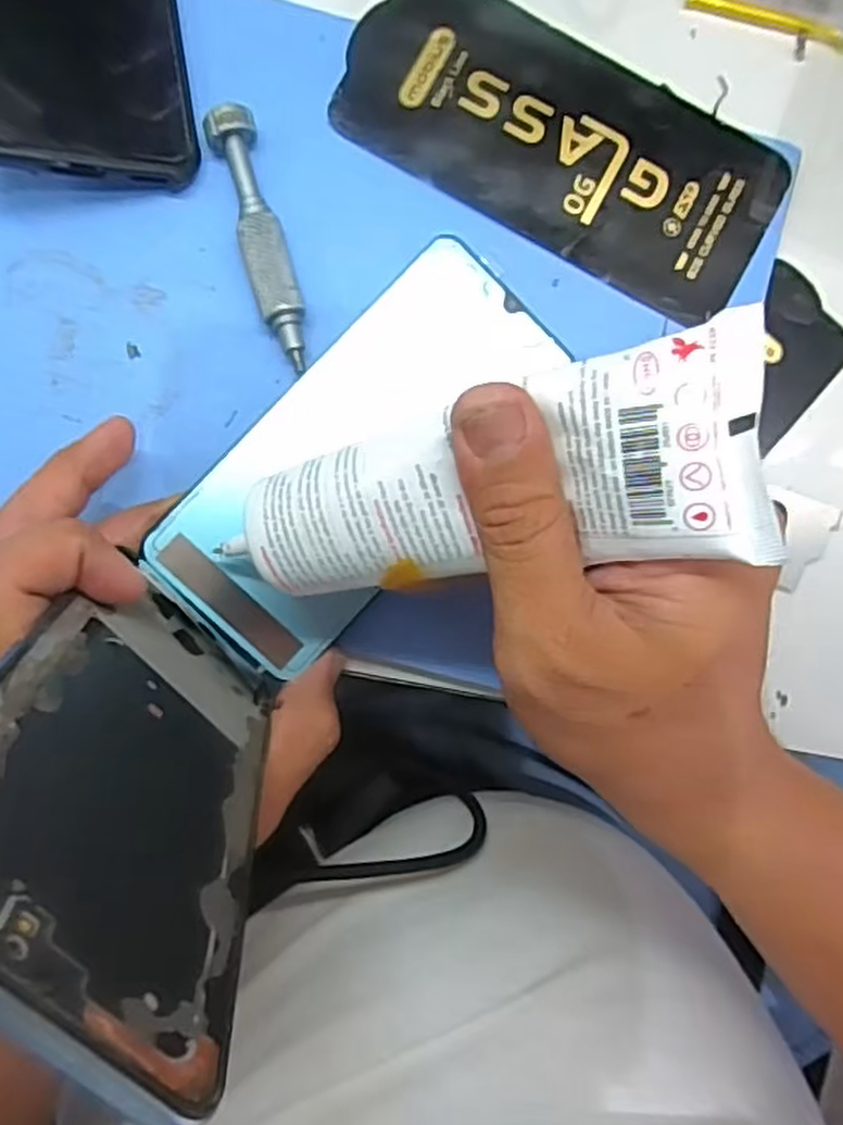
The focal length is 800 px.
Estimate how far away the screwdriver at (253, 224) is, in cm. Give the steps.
Edge pixels: (223, 103), (296, 376)
Physical span parallel to the image plane ~ 9.9 cm
Span in the image = sqrt((296 - 223)**2 + (376 - 103)**2) = 283 px
Distance from the camera = focal length * physical span / span in the image = 800 * 9.9 / 283 = 28.0 cm
